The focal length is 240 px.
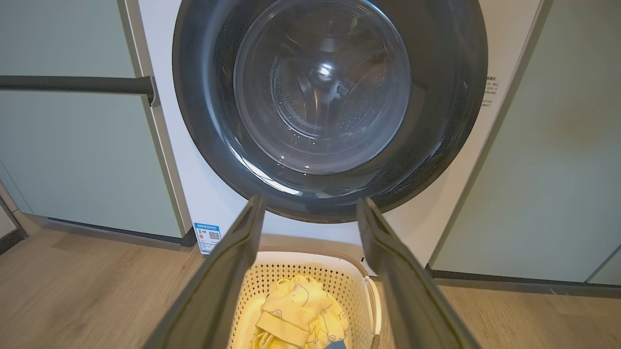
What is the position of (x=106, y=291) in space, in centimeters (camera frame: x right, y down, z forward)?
(-53.0, 31.4, 60.0)

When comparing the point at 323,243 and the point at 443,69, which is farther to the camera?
the point at 323,243

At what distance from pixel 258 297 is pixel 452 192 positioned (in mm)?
487

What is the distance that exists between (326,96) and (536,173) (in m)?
0.415

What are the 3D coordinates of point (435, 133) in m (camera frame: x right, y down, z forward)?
(0.200, -0.060, 0.375)

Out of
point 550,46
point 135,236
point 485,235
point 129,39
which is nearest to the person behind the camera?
point 550,46

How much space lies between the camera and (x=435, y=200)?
1.576 feet

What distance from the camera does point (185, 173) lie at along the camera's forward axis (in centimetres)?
52.3

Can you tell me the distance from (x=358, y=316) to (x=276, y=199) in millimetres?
283

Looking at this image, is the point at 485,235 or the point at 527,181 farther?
the point at 485,235

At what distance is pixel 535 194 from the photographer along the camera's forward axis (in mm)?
449

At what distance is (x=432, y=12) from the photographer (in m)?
0.304

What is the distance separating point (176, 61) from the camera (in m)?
0.372

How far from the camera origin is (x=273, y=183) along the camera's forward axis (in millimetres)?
477

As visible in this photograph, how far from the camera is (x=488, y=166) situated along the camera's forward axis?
1.406ft

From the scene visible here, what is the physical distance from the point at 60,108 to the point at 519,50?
0.848 meters

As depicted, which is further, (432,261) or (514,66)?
(432,261)

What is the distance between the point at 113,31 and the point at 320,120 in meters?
0.386

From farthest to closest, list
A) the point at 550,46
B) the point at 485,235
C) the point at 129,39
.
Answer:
the point at 485,235, the point at 129,39, the point at 550,46

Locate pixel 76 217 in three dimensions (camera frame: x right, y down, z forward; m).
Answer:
(-0.672, 0.133, 0.661)

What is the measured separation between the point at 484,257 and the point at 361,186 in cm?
37.5

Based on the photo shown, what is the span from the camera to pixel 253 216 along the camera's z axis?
87 millimetres

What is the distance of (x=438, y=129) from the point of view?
0.370 m
